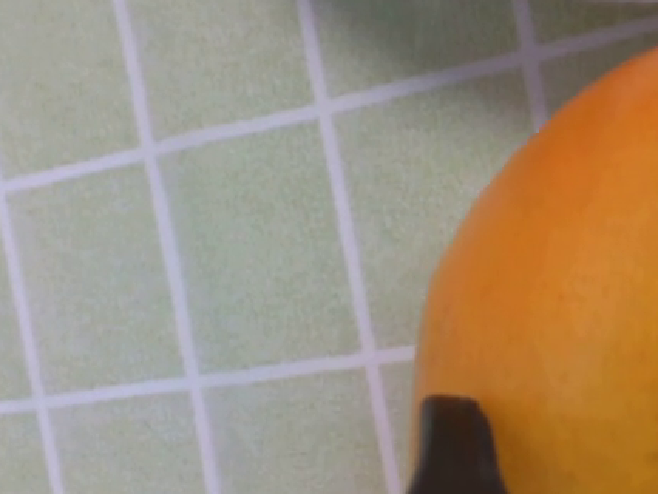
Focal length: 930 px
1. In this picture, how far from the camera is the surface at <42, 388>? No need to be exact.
21 cm
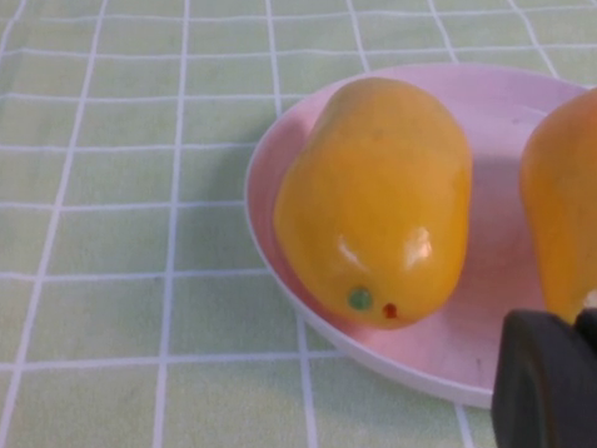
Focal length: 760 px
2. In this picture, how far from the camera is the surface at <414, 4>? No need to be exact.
45 cm
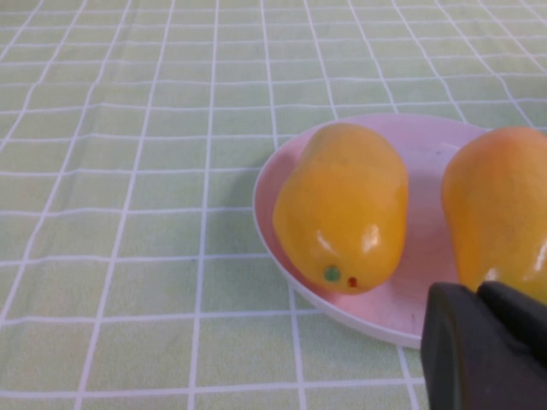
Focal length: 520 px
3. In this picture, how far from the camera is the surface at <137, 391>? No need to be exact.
23 cm
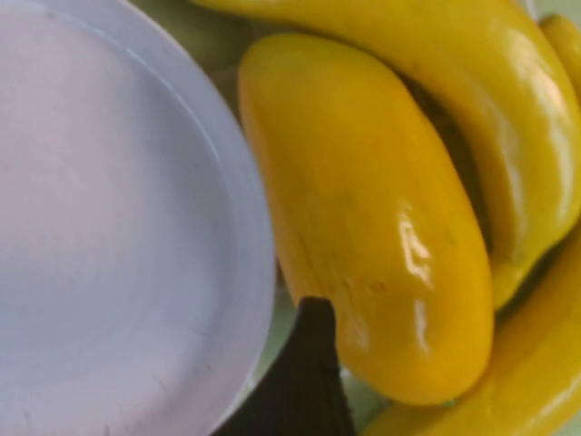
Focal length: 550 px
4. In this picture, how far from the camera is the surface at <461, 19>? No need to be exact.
15 cm
